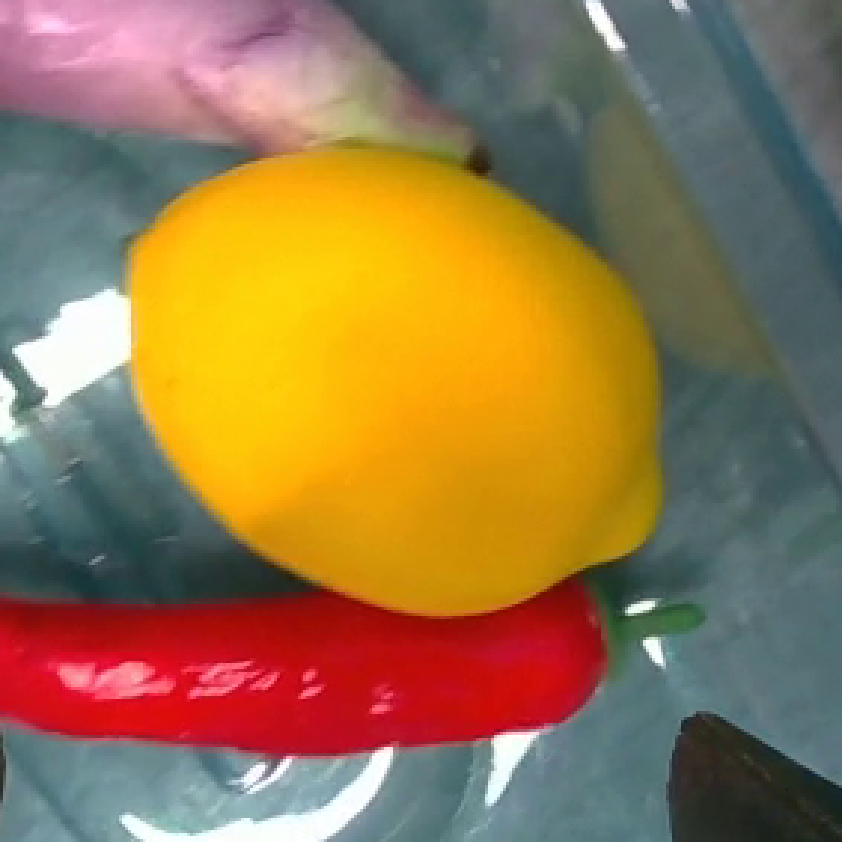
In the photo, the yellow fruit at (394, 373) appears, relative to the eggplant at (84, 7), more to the right.
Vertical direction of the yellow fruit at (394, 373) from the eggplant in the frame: down
